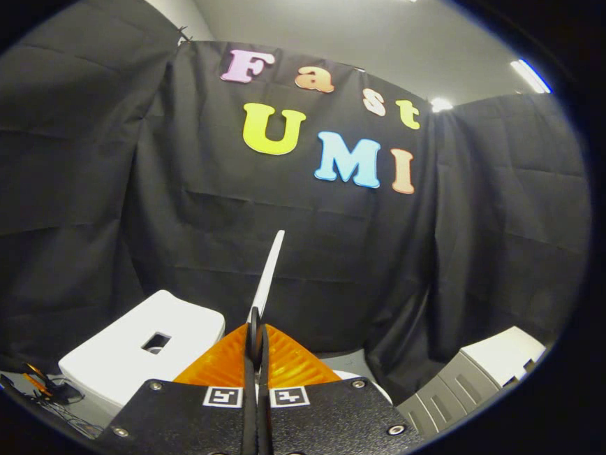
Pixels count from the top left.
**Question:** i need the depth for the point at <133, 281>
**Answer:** around 31.5 inches

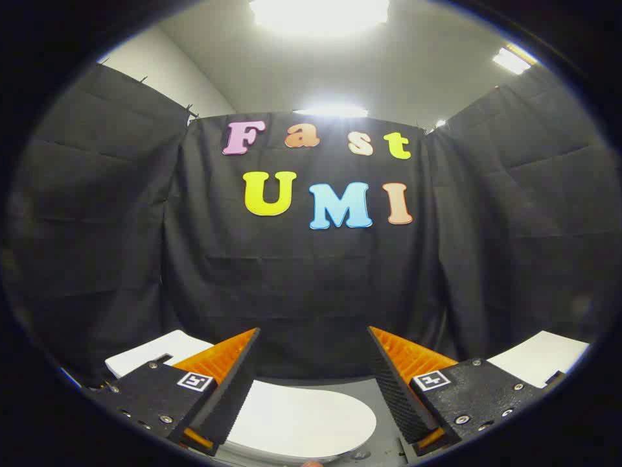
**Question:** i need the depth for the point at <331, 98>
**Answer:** around 108.1 inches

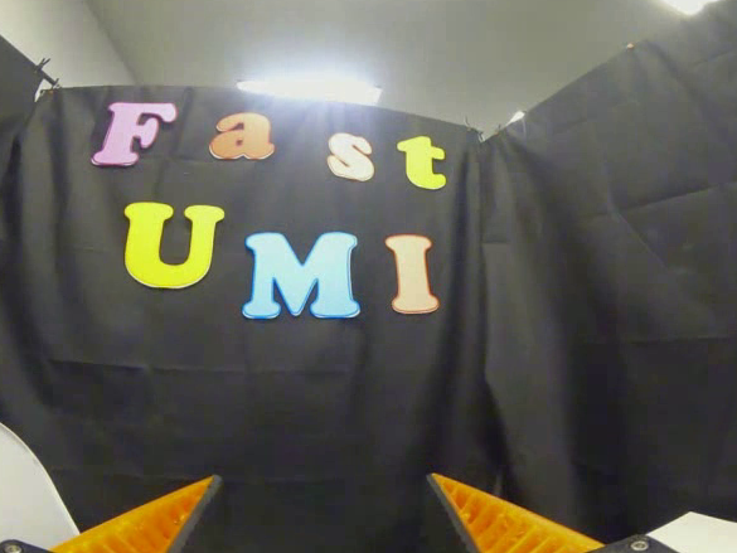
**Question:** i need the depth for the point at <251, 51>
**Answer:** around 114.9 inches

